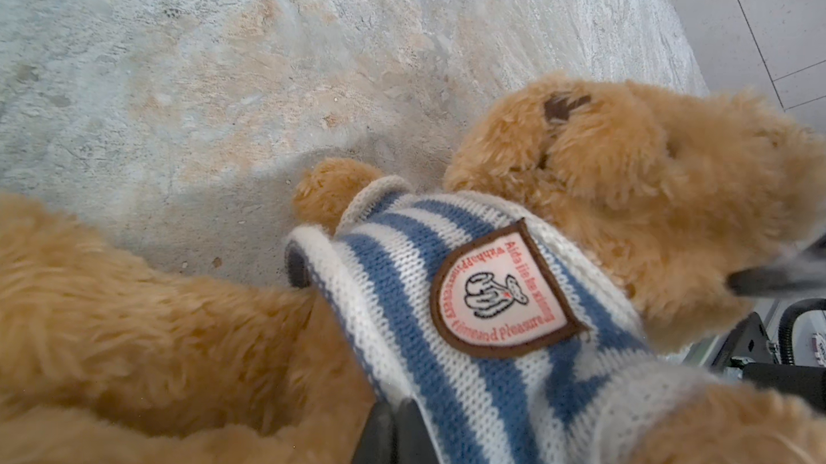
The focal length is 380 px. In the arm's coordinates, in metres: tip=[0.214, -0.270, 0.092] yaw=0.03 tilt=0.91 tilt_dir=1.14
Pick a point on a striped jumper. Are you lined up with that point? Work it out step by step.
Striped jumper: pixel (486, 371)
Going straight down, the gripper lands at: (289, 386)
Offset right in the picture ≈ 0.020 m
Offset up in the picture ≈ 0.011 m
Picture right, in the arm's axes = (cos(yaw), sin(yaw)) = (cos(0.03), sin(0.03)) = (1.000, 0.030)
Picture up, in the arm's axes = (-sin(yaw), cos(yaw)) = (-0.030, 1.000)
Move = offset right · picture right + offset up · picture up = 0.020 · (1.000, 0.030) + 0.011 · (-0.030, 1.000) = (0.020, 0.012) m
Target = tip + move = (0.214, -0.270) + (0.020, 0.012) = (0.234, -0.258) m
Distance to move = √(0.020² + 0.012²) = 0.023 m
Lined up (within 0.02 m)? 0.023 ≥ 0.02, so no
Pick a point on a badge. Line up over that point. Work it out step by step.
Badge: pixel (503, 292)
Going straight down, the gripper lands at: (289, 386)
Offset right in the picture ≈ 0.029 m
Offset up in the picture ≈ 0.029 m
Picture right, in the arm's axes = (cos(yaw), sin(yaw)) = (cos(0.03), sin(0.03)) = (1.000, 0.030)
Picture up, in the arm's axes = (-sin(yaw), cos(yaw)) = (-0.030, 1.000)
Move = offset right · picture right + offset up · picture up = 0.029 · (1.000, 0.030) + 0.029 · (-0.030, 1.000) = (0.028, 0.030) m
Target = tip + move = (0.214, -0.270) + (0.028, 0.030) = (0.242, -0.240) m
Distance to move = √(0.028² + 0.030²) = 0.041 m
Lined up already (within 0.02 m)? 0.041 ≥ 0.02, so no
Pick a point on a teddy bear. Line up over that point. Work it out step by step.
Teddy bear: pixel (636, 167)
Going straight down, the gripper lands at: (289, 386)
Offset right in the picture ≈ 0.061 m
Offset up in the picture ≈ 0.061 m
Picture right, in the arm's axes = (cos(yaw), sin(yaw)) = (cos(0.03), sin(0.03)) = (1.000, 0.030)
Picture up, in the arm's axes = (-sin(yaw), cos(yaw)) = (-0.030, 1.000)
Move = offset right · picture right + offset up · picture up = 0.061 · (1.000, 0.030) + 0.061 · (-0.030, 1.000) = (0.059, 0.063) m
Target = tip + move = (0.214, -0.270) + (0.059, 0.063) = (0.273, -0.207) m
Distance to move = √(0.059² + 0.063²) = 0.086 m
Lined up already (within 0.02 m)? 0.086 ≥ 0.02, so no
